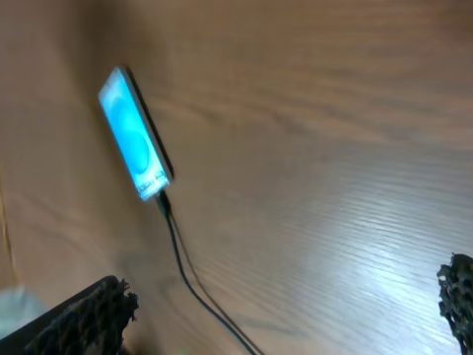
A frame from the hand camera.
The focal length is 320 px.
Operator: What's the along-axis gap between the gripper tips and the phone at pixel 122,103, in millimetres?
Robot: About 300 millimetres
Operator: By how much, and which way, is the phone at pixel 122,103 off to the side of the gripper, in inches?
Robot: 7 inches to the left
